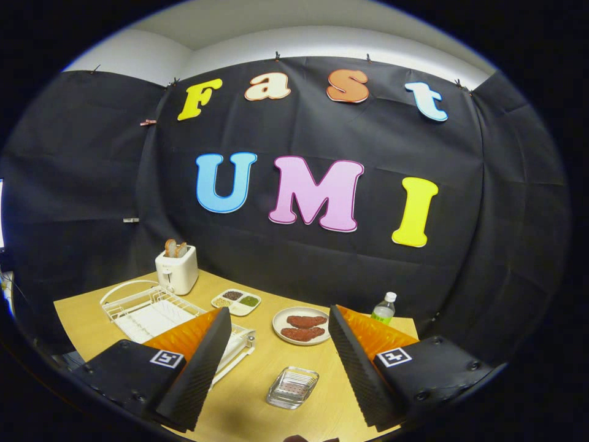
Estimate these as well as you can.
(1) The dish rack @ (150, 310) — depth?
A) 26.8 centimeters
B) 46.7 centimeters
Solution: B)
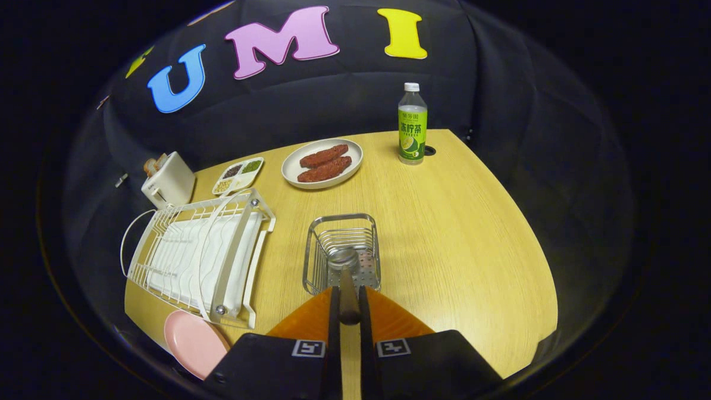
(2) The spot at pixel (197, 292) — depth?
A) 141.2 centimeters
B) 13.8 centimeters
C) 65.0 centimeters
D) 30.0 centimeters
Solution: B)
